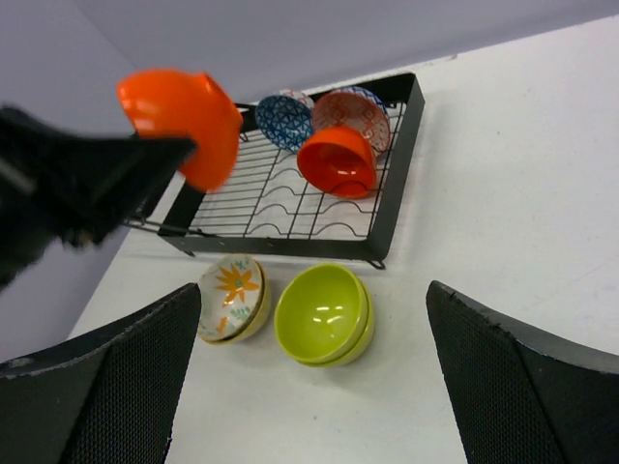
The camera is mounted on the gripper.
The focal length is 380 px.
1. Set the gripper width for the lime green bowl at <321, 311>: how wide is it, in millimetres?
111 mm
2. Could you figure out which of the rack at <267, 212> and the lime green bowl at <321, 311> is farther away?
the rack
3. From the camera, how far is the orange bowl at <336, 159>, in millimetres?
540 mm
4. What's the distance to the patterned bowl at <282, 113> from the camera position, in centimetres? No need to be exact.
62 cm
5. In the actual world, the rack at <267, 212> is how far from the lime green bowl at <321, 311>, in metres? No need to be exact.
0.24 m
